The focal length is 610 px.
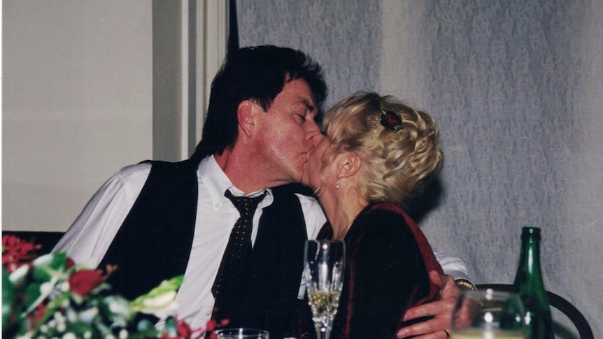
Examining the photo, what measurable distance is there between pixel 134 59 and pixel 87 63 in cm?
17

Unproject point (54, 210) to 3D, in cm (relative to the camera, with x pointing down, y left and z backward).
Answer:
(15, 87, -214)

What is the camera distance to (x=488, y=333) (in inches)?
25.4

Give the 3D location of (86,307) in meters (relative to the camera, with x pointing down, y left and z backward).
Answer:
(0.13, 0.20, -0.55)

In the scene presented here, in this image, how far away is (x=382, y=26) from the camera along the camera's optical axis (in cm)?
268

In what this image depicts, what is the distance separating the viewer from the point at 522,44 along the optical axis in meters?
2.63

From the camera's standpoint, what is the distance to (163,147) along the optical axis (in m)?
2.23

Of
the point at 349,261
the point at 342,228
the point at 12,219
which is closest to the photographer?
the point at 349,261

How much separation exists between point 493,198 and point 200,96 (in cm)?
133

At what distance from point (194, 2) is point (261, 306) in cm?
128

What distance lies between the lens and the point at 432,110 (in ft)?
8.72

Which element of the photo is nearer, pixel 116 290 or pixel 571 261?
pixel 116 290

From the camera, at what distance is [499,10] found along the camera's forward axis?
2.64 meters

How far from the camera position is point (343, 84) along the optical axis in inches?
106

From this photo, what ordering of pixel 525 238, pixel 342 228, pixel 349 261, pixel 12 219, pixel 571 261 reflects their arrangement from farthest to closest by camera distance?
pixel 571 261 > pixel 12 219 > pixel 342 228 > pixel 349 261 > pixel 525 238

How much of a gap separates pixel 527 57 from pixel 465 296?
2.20 meters

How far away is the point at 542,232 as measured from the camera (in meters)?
2.63

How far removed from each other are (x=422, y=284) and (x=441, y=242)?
1.27 metres

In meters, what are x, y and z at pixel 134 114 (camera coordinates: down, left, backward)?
(-0.19, 0.58, -2.12)

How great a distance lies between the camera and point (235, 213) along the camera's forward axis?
1.92 meters

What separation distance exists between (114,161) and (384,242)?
1.13m

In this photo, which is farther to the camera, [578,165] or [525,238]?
[578,165]

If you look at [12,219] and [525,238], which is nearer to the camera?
[525,238]
